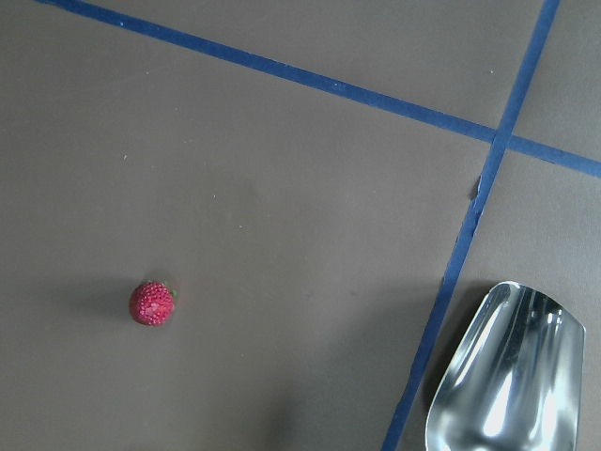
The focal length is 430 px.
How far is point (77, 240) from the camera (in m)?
0.332
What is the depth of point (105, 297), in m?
0.334
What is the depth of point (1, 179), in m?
0.335
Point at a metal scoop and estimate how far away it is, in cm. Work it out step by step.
Position in the image: (508, 395)
Endpoints: (450, 364), (582, 374)
Size in pixels = sqrt((582 - 450)^2 + (374 - 364)^2) = 132 px
Actual size: about 8.7 cm
Depth = focal length * actual size / size in pixels = 430 * 8.7 / 132 = 28.3 cm
